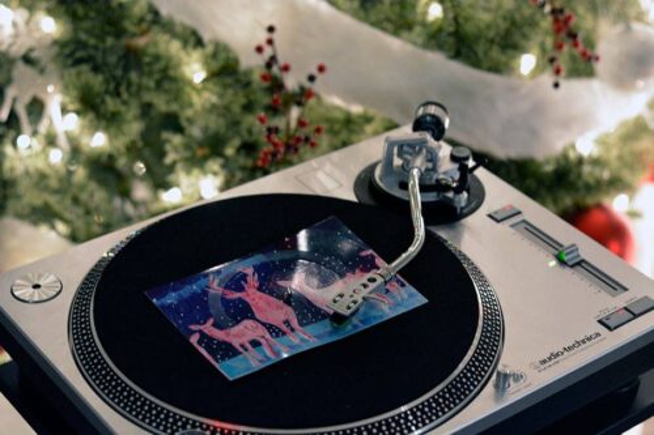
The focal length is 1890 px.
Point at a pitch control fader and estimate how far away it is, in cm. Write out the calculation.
Location: (559, 250)
Opposite edges: (495, 210), (621, 293)
Size in the image = √((621 - 495)² + (293 - 210)²) = 151 px
Actual size ≈ 12.0 cm
Distance from the camera = focal length × actual size / size in the image = 1890 × 12.0 / 151 = 150.2 cm
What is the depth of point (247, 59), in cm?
180.2
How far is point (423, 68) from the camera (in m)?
1.837
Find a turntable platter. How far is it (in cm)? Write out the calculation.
Location: (313, 379)
Opposite edges: (69, 320), (501, 340)
Size in the image = √((501 - 69)² + (340 - 320)²) = 432 px
Actual size ≈ 31.2 cm
Distance from the camera = focal length × actual size / size in the image = 1890 × 31.2 / 432 = 136.5 cm
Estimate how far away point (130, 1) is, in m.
1.758
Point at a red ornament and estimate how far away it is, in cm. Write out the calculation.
Location: (606, 230)
Opposite edges: (577, 212), (635, 250)
Size in the image = √((635 - 577)² + (250 - 212)²) = 69 px
Actual size ≈ 7.6 cm
Distance from the camera = focal length × actual size / size in the image = 1890 × 7.6 / 69 = 208.2 cm
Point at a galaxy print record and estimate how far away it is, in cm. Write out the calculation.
Location: (279, 298)
Opposite edges: (174, 324), (402, 280)
Size in the image = √((402 - 174)² + (324 - 280)²) = 232 px
Actual size ≈ 17.4 cm
Distance from the camera = focal length × actual size / size in the image = 1890 × 17.4 / 232 = 141.8 cm
